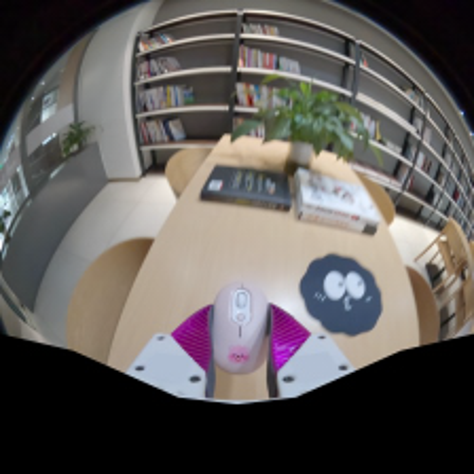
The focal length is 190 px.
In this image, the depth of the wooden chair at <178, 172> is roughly 31in.
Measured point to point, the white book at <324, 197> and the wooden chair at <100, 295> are 26in apart.
